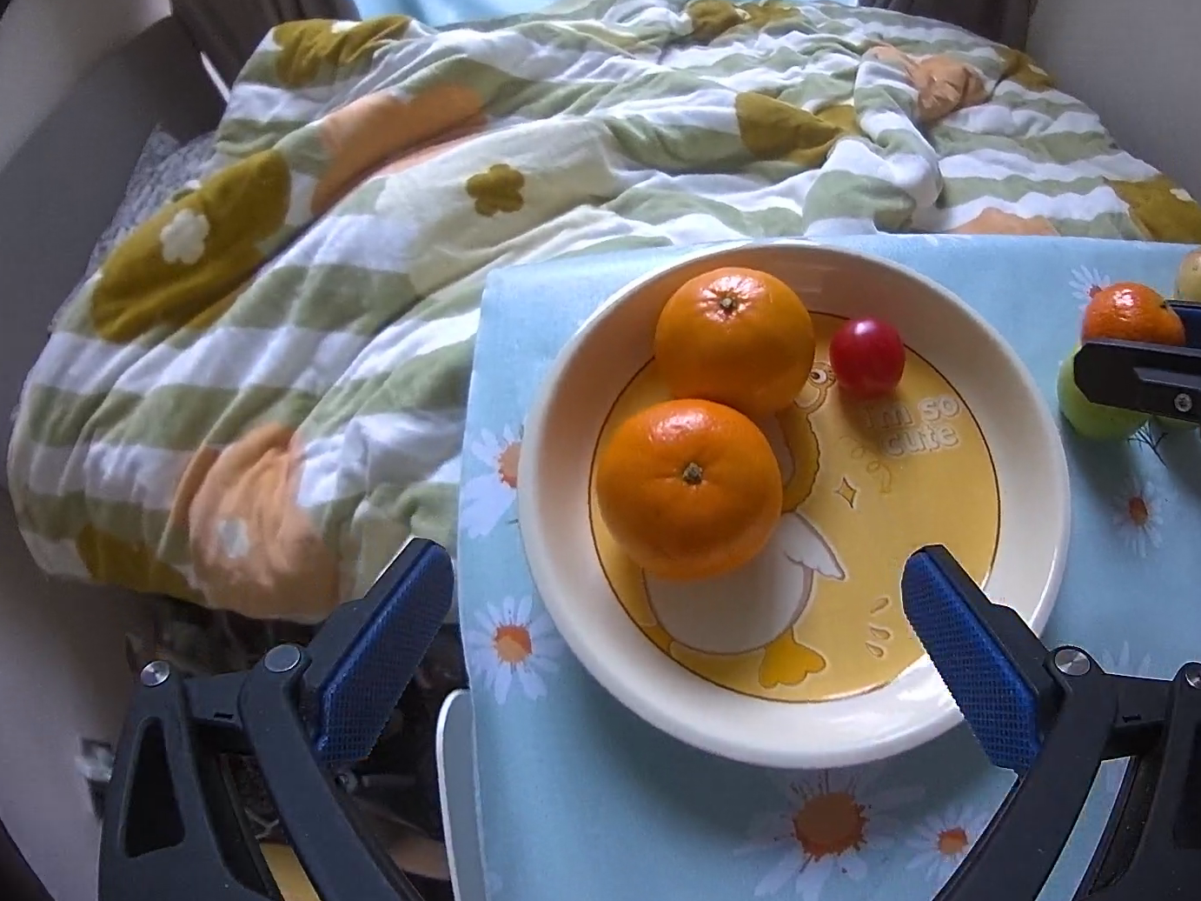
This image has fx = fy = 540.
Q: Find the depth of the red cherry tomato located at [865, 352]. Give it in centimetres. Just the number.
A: 19.8
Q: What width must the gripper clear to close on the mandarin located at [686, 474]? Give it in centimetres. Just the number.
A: 5.5
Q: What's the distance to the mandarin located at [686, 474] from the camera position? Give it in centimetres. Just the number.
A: 15.1
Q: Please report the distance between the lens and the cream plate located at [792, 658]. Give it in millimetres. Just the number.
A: 162
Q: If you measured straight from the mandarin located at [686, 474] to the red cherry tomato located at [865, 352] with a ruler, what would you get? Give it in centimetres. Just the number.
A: 9.2
